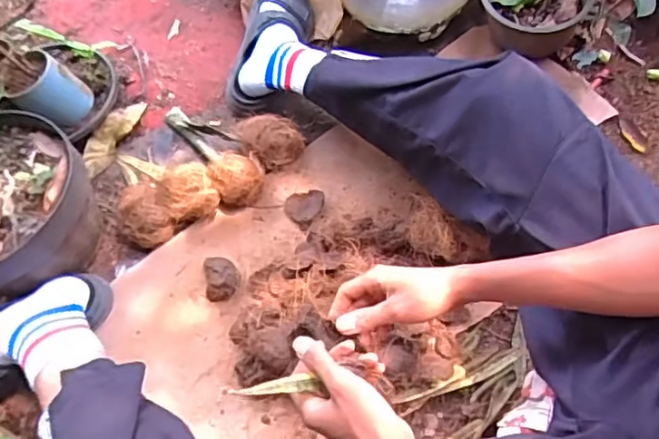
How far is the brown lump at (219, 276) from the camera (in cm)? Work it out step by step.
Endpoints: (221, 256), (221, 301)
Actual size ≈ 6.3 cm
Apparent size = 301 − 256 = 45 px
Focal length ≈ 570 px
Distance from the camera = focal length × actual size ÷ apparent size = 570 × 6.3 ÷ 45 = 79.8 cm
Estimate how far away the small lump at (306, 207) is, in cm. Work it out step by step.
Endpoints: (283, 206), (324, 206)
Actual size ≈ 6.2 cm
Apparent size = 324 − 283 = 41 px
Distance from the camera = focal length × actual size ÷ apparent size = 570 × 6.2 ÷ 41 = 86.2 cm
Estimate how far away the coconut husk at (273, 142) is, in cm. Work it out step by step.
Endpoints: (237, 138), (305, 138)
Actual size ≈ 10.9 cm
Apparent size = 305 − 237 = 68 px
Distance from the camera = focal length × actual size ÷ apparent size = 570 × 10.9 ÷ 68 = 91.4 cm
